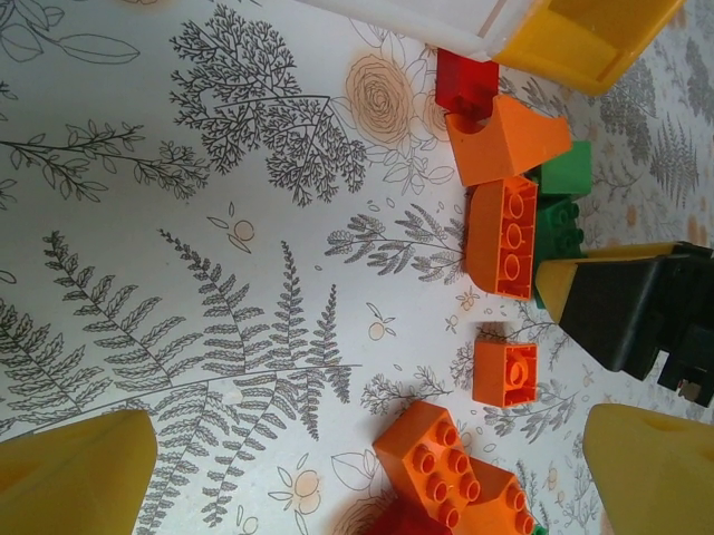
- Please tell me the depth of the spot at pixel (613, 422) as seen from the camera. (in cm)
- 8.4 centimeters
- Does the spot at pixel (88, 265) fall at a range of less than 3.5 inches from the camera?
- no
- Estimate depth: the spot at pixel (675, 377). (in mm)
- 209 millimeters
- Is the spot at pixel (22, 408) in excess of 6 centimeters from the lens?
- yes
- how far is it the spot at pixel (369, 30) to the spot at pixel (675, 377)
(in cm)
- 21.8 centimeters
